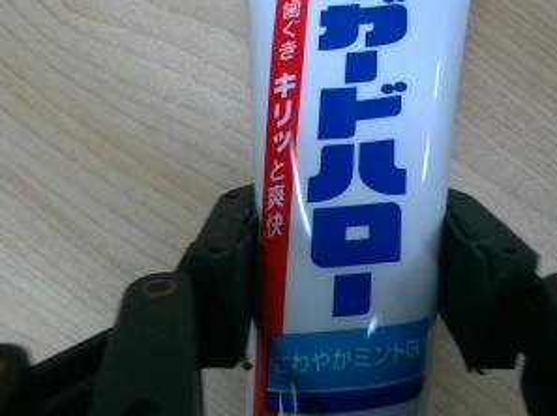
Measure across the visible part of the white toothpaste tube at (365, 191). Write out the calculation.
True span ≈ 3.9 cm
Opposite edges: (257, 191), (445, 191)
Span in pixels = 445 - 257 = 188 px
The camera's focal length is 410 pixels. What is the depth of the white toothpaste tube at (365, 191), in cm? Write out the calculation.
Depth = focal length · true span / span in pixels = 410 · 3.9 / 188 = 8.5 cm
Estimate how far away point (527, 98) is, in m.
0.110
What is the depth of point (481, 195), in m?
0.109
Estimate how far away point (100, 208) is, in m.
0.115
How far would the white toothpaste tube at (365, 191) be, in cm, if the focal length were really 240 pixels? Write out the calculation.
Depth = focal length · true span / span in pixels = 240 · 3.9 / 188 = 5.0 cm
